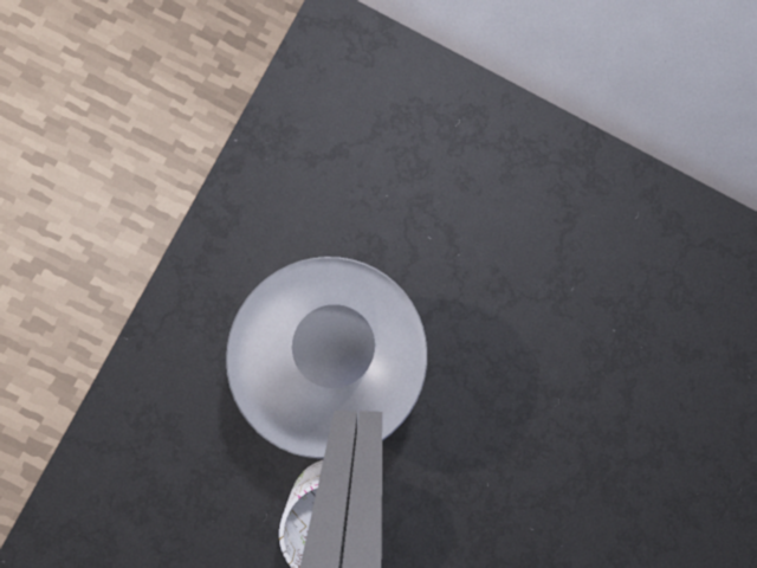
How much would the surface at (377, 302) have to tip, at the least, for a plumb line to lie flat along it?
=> approximately 38°
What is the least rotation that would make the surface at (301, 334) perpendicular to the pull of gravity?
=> approximately 1°
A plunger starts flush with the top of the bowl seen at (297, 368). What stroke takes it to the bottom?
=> approximately 6.1 cm
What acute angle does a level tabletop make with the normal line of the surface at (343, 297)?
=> approximately 44°
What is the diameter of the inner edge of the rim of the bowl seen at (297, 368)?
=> approximately 16.2 cm
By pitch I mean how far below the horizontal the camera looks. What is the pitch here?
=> approximately 85°
